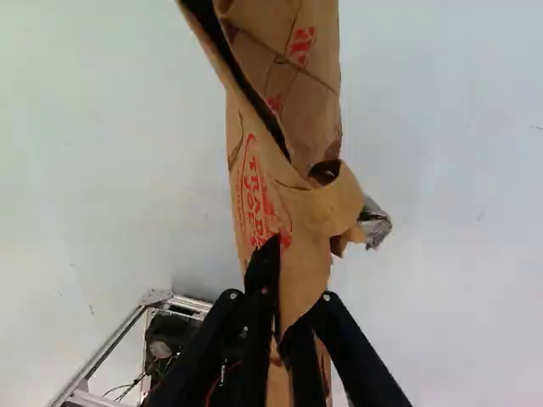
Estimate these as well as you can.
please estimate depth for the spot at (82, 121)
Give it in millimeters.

485

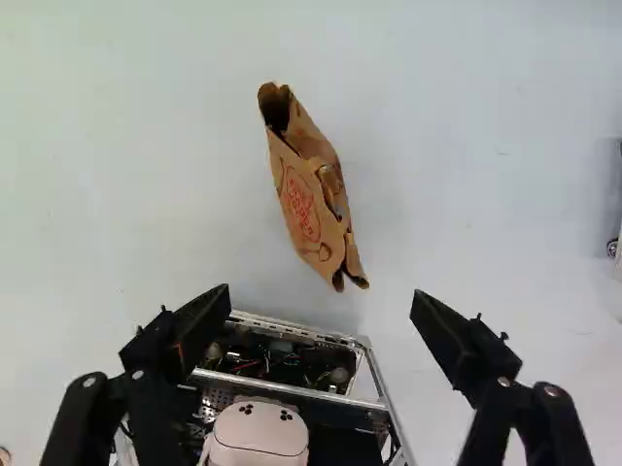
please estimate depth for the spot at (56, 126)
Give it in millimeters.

660

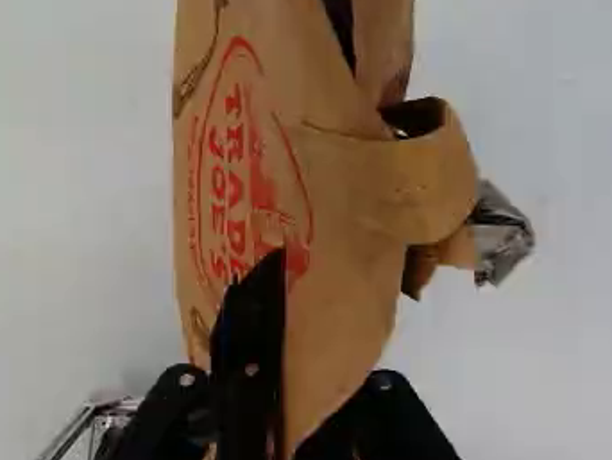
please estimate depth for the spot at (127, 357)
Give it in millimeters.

806

